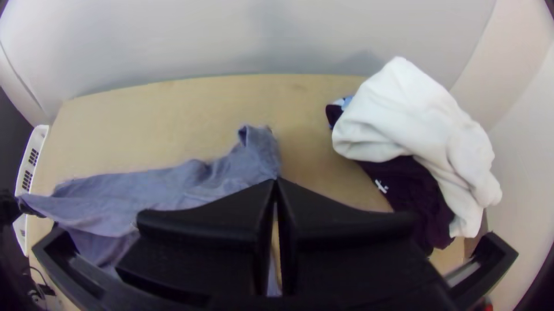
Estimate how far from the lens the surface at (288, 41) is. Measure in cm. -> 40.5
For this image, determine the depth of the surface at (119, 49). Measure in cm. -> 35.1
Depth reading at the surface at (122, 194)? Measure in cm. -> 23.9
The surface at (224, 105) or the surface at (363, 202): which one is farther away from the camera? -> surface at (224, 105)
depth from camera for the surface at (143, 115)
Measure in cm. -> 36.7
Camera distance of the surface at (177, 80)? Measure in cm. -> 41.9
